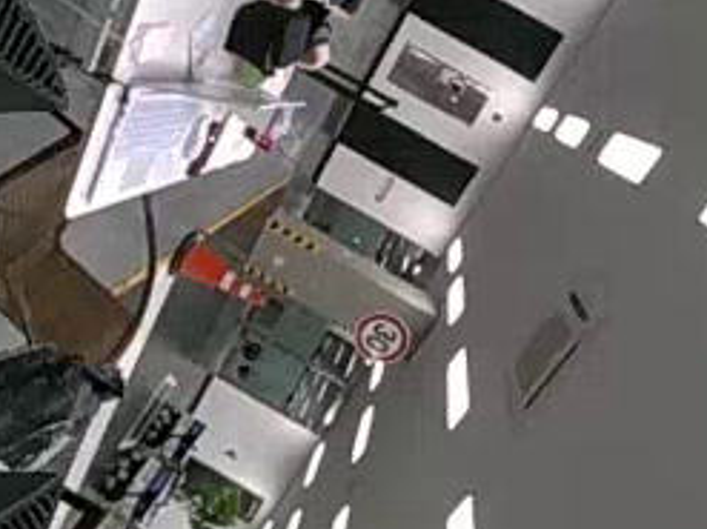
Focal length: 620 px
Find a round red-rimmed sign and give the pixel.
(382, 338)
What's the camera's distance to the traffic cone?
about 4.92 metres
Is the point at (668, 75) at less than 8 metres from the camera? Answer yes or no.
yes
